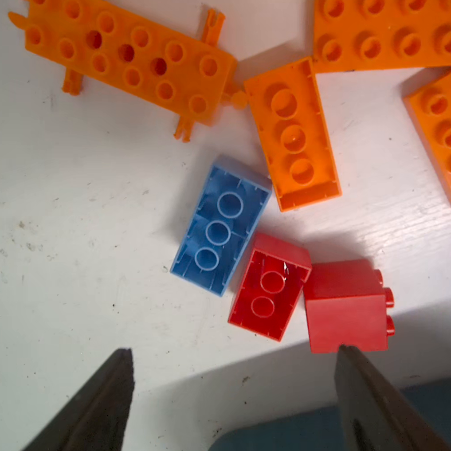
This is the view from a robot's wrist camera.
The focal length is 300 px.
(1) If a robot used the blue brick at column 236, row 193's position as its estimate of where the red lego brick at column 348, row 300 is, which way would that estimate be off in the image, left or right?
Solution: left
(2) If this image were mirrored top-to-bottom, would the red lego brick at column 348, row 300 then be to the right or left of the blue brick at column 236, row 193?
Solution: right
